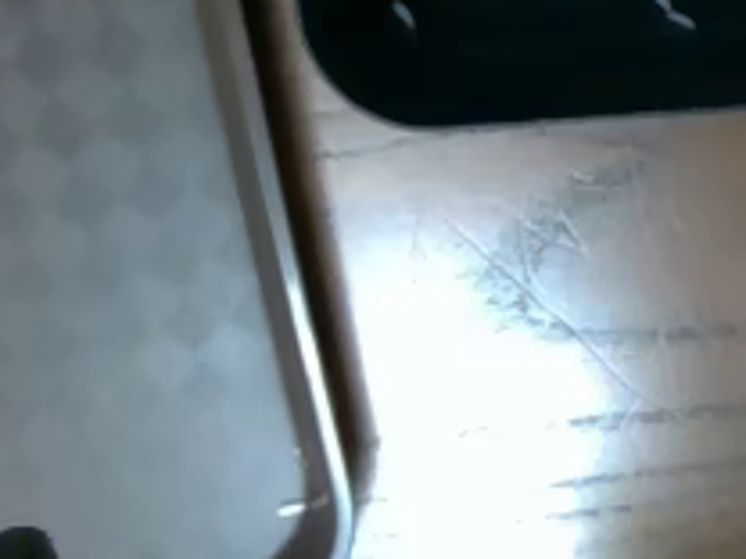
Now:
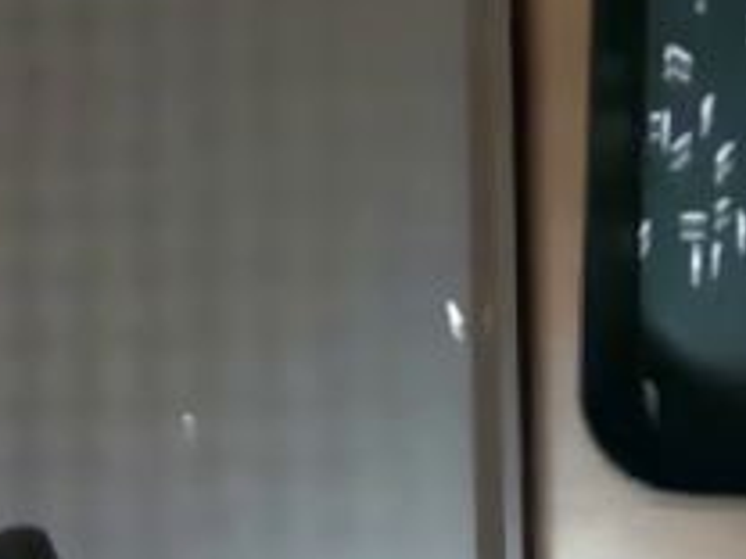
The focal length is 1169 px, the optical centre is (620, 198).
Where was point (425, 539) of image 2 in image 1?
[181, 200]
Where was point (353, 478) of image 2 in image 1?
[86, 145]
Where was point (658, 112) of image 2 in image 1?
out of view
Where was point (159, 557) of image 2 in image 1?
out of view
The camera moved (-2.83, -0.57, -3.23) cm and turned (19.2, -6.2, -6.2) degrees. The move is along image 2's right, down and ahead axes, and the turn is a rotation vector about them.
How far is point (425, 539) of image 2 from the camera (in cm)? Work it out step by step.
In image 1: (181, 200)
Lens distortion: small
Without the rotation = (181, 200) rotated by (-19.2, 6.2, 6.2) degrees = (283, 557)
Disparity in x = 283 - 425 = -142 px
Pixels from centre = 283 - 620 = -337 px
Depth = (focal length * move right - pixels from centre * move ahead) / disparity = (1169 * (-2.83) - (-337) * (-3.23)) / (-142) = (-3308.27 - 1088.51) / (-142) = -4396.78 / (-142) = 31.0 cm
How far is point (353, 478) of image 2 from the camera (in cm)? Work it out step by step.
In image 1: (86, 145)
Lens distortion: small
Without the rotation = (86, 145) rotated by (-19.2, 6.2, 6.2) degrees = (205, 488)
Disparity in x = 205 - 353 = -148 px
Pixels from centre = 205 - 620 = -415 px
Depth = (focal length * move right - pixels from centre * move ahead) / disparity = (1169 * (-2.83) - (-415) * (-3.23)) / (-148) = (-3308.27 - 1340.45) / (-148) = -4648.72 / (-148) = 31.4 cm
